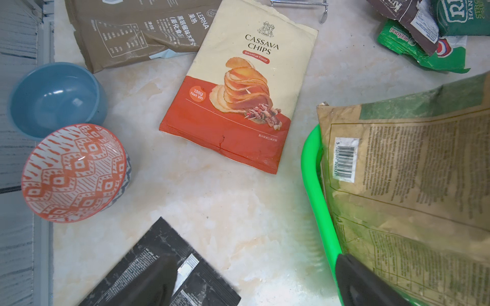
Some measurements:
Of the cream-and-orange bag at x=232, y=109 and the blue bowl at x=58, y=97, the object closer to the gripper's fingertips is the cream-and-orange bag.
Comparing the patterned bowl at x=77, y=168 and the tan bag at x=407, y=162, the object at the greater distance from the gripper's fingertips is the patterned bowl.
